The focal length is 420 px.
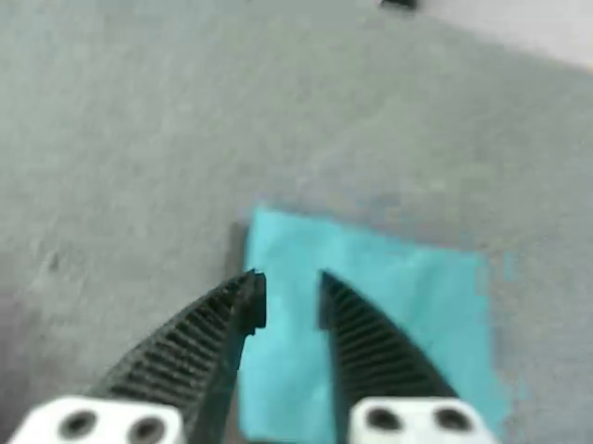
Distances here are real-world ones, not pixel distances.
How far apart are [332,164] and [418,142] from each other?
0.070m

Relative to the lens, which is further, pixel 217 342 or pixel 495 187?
pixel 495 187

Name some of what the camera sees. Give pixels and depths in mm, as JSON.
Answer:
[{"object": "folded teal shirt", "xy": [426, 301], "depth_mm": 270}]

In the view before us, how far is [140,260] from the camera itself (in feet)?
0.881

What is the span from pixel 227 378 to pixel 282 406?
0.492ft

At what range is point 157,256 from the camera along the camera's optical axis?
271 mm

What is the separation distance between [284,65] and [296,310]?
173mm

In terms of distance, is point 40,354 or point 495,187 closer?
point 40,354

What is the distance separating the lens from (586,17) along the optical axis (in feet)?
1.756

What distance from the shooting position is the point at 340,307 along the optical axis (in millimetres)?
113

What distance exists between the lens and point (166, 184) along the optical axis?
0.909 feet

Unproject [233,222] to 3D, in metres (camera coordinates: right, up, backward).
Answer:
(-0.039, -0.004, -0.282)

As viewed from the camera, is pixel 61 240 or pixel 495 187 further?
pixel 495 187

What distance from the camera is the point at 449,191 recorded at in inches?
12.42

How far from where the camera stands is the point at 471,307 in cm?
27.7

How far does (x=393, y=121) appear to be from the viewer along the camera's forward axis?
0.313 m

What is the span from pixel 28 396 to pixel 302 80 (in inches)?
10.54

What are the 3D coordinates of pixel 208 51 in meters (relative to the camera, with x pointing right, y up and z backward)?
(-0.058, 0.115, -0.293)
